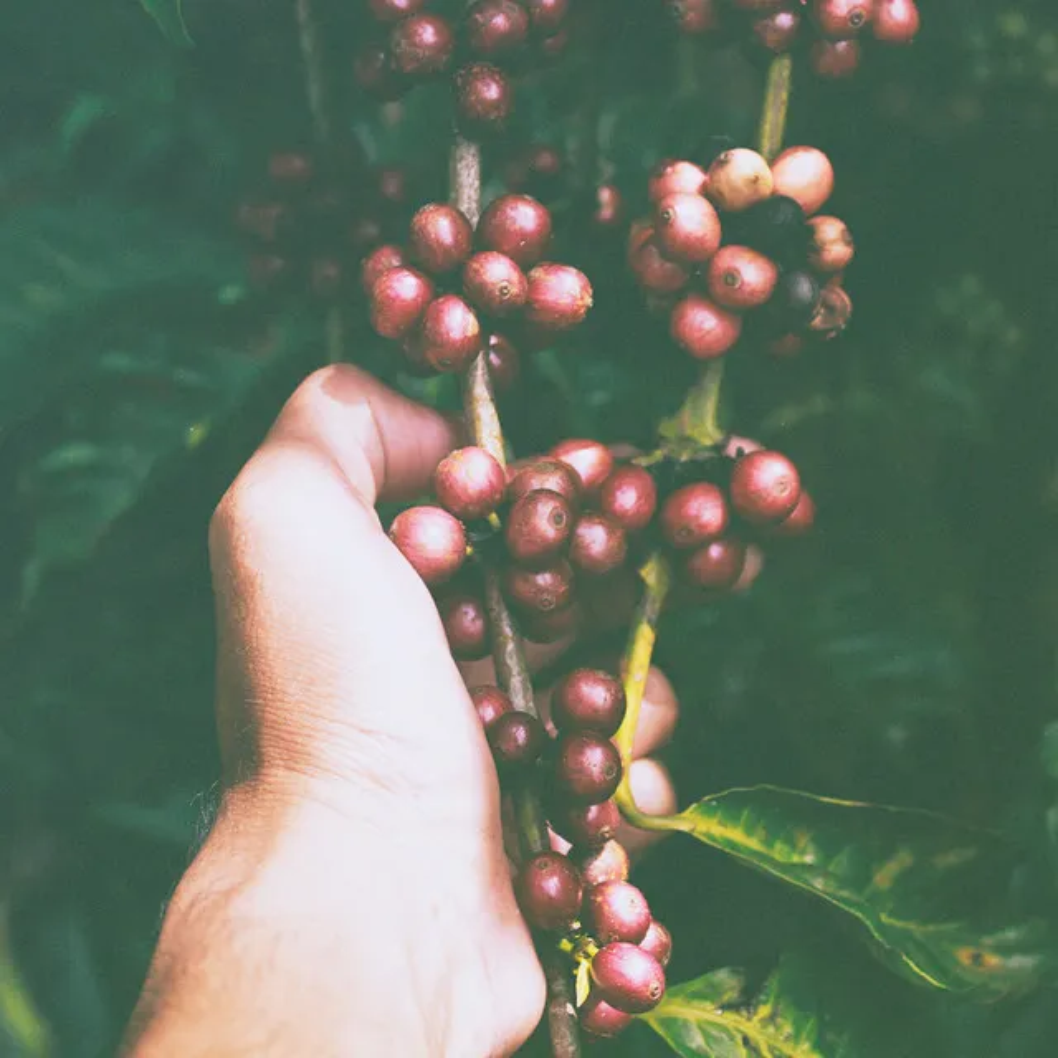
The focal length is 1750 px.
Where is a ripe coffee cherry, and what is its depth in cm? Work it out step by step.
Pixel: (430, 543)
Endpoints: (402, 511), (457, 571)
Apparent size = √((457 - 402)² + (571 - 511)²) = 81 px
True size ≈ 1.6 cm
Depth = focal length × true size / apparent size = 1750 × 1.6 / 81 = 34.6 cm
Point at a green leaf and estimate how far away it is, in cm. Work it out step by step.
Pixel: (890, 883)
Endpoints: (708, 797), (1052, 959)
Apparent size = √((1052 - 708)² + (959 - 797)²) = 380 px
True size ≈ 7.6 cm
Depth = focal length × true size / apparent size = 1750 × 7.6 / 380 = 35.0 cm
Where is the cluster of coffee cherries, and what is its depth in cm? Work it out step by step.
Pixel: (471, 285)
Endpoints: (371, 300), (581, 271)
Apparent size = √((581 - 371)² + (300 - 271)²) = 212 px
True size ≈ 4.1 cm
Depth = focal length × true size / apparent size = 1750 × 4.1 / 212 = 33.8 cm
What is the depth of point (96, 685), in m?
0.404
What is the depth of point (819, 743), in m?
0.390
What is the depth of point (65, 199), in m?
0.371
